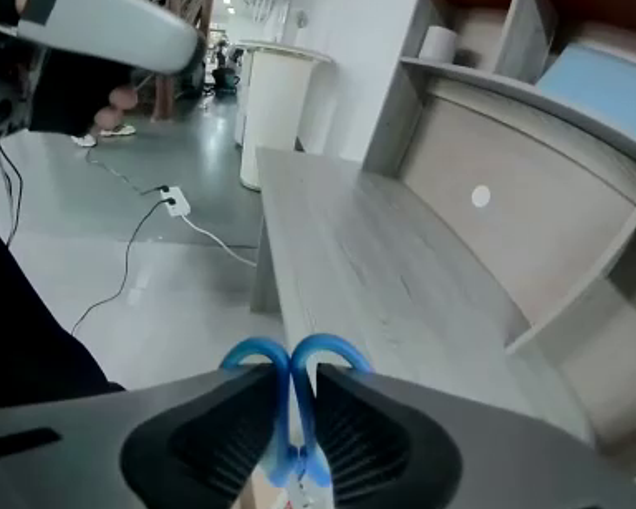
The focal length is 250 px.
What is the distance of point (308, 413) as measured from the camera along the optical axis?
0.348 ft

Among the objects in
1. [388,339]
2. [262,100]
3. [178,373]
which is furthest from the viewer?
[262,100]

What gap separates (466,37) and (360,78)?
639 millimetres

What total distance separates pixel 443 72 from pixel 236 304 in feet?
3.71

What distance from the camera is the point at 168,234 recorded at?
2.980ft

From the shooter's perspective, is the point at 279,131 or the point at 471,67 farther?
the point at 279,131

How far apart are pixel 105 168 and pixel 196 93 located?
101.06 inches

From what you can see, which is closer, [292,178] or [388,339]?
[388,339]

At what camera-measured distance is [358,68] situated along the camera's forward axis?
3.383 feet

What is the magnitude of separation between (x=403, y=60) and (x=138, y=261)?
3.836 ft

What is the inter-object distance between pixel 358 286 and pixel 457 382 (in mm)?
183

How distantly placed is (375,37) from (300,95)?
0.44 metres

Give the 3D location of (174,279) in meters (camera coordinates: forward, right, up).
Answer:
(1.007, -0.634, -0.115)

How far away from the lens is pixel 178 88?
7.993 feet

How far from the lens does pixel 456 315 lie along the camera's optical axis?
14.36 inches

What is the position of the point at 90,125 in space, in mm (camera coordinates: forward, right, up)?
(97, -126, 72)

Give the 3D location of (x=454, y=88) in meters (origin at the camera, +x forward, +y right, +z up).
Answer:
(0.521, 0.353, 0.413)

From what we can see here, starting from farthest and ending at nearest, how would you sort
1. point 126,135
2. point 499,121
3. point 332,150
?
1. point 126,135
2. point 332,150
3. point 499,121

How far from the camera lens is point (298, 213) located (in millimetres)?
464

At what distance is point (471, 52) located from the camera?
1.547ft

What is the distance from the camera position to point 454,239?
0.56 metres

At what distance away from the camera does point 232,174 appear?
1421 millimetres
